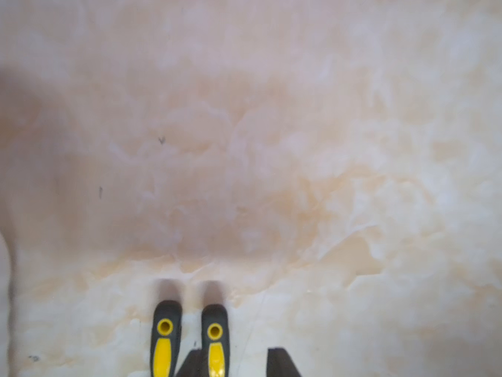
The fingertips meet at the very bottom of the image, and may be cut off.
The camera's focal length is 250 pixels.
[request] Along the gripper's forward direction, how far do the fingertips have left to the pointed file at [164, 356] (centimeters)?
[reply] 2.7 cm
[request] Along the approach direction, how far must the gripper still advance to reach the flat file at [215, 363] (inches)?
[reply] 1.0 in
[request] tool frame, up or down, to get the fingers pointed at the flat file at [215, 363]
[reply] down
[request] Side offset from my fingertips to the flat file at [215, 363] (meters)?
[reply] left 0.011 m
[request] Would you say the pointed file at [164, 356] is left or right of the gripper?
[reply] left
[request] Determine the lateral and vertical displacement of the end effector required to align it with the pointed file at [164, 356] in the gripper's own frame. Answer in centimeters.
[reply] left 3.9 cm / down 3.4 cm
